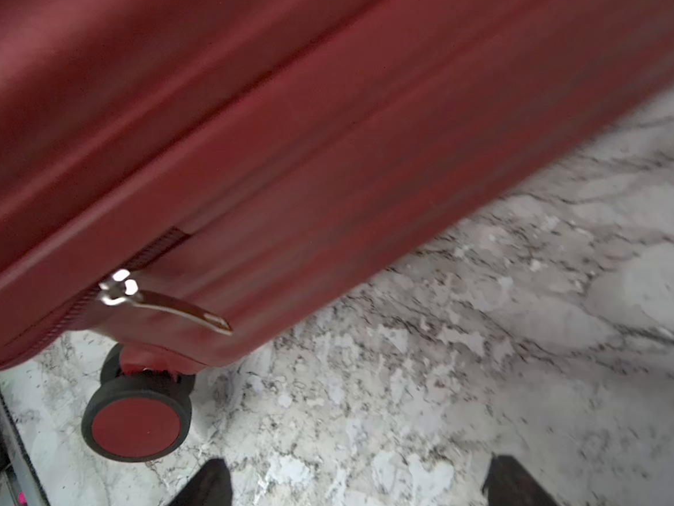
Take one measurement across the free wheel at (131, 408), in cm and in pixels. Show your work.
Physical span: about 4.9 cm
Edges: (94, 393), (188, 432)
Span in pixels = sqrt((188 - 94)^2 + (432 - 393)^2) = 102 px
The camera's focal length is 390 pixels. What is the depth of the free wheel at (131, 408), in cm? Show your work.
Depth = focal length * physical span / span in pixels = 390 * 4.9 / 102 = 18.7 cm
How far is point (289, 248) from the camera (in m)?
0.146
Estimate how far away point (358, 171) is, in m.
0.128
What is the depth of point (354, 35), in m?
0.094
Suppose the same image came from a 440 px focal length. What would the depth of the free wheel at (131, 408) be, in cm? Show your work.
Depth = focal length * physical span / span in pixels = 440 * 4.9 / 102 = 21.1 cm
